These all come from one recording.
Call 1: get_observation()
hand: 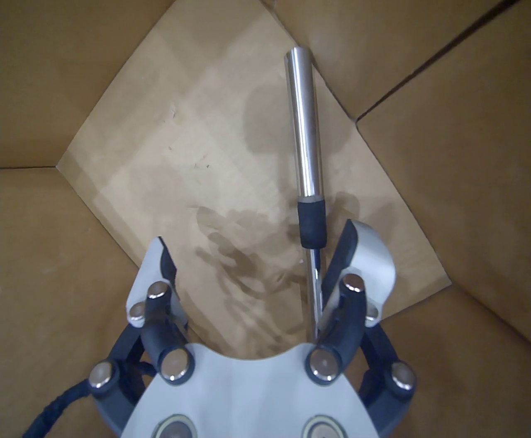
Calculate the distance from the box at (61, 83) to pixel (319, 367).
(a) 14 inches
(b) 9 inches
b
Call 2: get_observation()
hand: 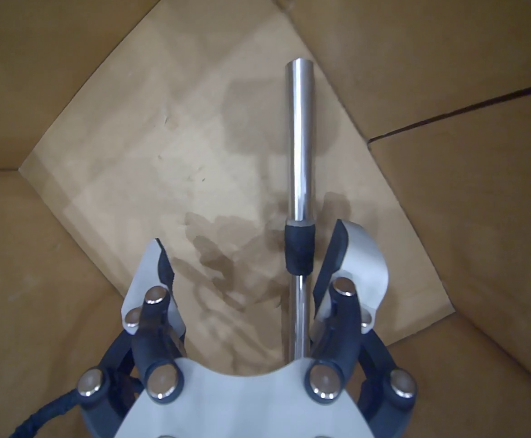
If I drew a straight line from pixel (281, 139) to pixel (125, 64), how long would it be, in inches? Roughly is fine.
5 inches.
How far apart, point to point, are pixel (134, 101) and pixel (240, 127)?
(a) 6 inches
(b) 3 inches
b
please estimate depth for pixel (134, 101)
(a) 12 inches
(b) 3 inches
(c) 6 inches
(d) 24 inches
c
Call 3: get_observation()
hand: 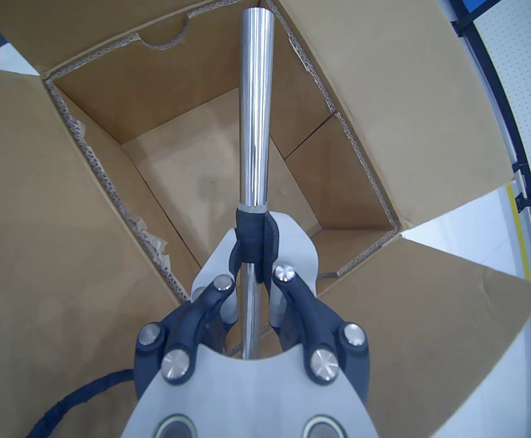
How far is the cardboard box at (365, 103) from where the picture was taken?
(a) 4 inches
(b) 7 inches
b
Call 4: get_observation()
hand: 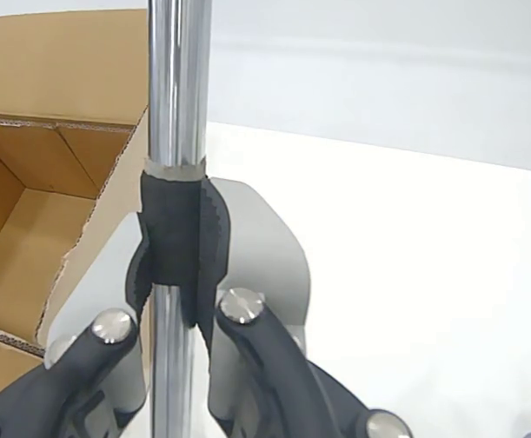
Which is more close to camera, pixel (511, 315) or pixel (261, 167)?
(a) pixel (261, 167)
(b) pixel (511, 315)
b
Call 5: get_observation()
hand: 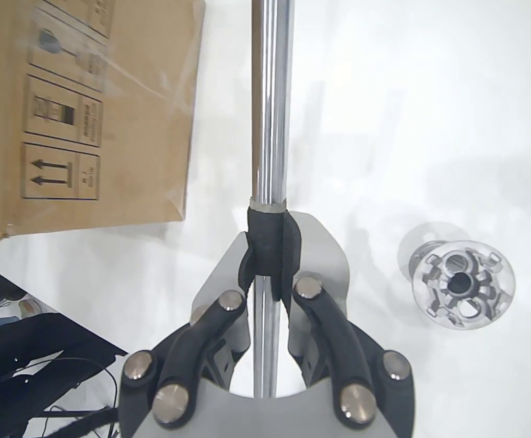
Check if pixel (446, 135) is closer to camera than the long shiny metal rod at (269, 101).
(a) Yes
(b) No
b
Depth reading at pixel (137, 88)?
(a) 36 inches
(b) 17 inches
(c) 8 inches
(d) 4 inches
c
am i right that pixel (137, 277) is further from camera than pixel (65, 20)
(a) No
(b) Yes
b
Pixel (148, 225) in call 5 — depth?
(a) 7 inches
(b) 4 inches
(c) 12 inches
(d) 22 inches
c
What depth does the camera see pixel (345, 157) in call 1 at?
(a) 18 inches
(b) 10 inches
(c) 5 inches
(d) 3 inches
c
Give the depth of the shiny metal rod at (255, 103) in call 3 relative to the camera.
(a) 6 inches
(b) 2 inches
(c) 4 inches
c
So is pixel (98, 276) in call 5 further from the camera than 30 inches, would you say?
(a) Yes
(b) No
b
